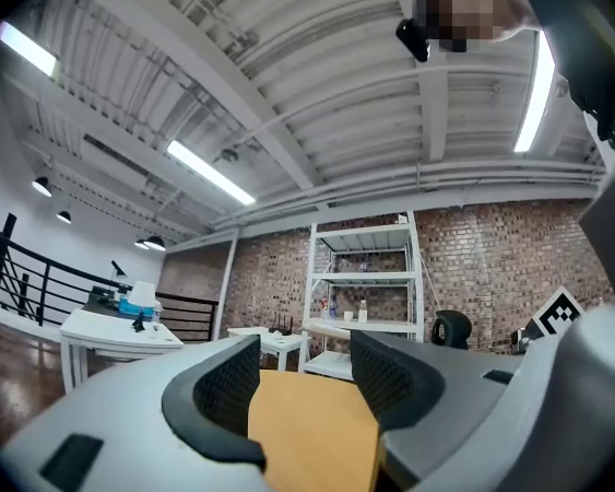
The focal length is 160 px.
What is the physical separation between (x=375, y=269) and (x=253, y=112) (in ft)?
7.07

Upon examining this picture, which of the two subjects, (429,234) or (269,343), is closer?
(269,343)

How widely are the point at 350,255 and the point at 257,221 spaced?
2.22m

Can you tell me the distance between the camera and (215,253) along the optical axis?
395.2 cm

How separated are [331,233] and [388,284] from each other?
3.052 feet

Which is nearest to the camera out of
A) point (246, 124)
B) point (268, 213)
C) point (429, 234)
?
point (246, 124)

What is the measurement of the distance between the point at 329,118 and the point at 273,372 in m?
2.32

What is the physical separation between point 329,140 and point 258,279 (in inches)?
97.72

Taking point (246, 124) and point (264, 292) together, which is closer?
point (246, 124)

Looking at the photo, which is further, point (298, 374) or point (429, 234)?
point (429, 234)

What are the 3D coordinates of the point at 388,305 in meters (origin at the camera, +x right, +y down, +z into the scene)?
(0.936, 0.687, 1.724)

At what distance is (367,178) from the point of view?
1.84m

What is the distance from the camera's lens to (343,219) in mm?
2478

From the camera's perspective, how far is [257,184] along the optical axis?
2.78 metres

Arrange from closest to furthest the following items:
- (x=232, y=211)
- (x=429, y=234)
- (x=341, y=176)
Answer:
(x=429, y=234) < (x=341, y=176) < (x=232, y=211)

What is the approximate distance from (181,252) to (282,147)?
5.86 metres

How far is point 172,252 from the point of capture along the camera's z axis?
579.0cm

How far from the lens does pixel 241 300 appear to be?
2.93m

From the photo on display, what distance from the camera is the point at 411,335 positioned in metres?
1.48

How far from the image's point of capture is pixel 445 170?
5.137ft

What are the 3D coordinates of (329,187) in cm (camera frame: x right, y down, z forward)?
(28.5, -77.0, 209.3)

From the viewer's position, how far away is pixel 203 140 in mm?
1862

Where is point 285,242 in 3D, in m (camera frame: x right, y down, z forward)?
(-0.386, -0.069, 2.890)
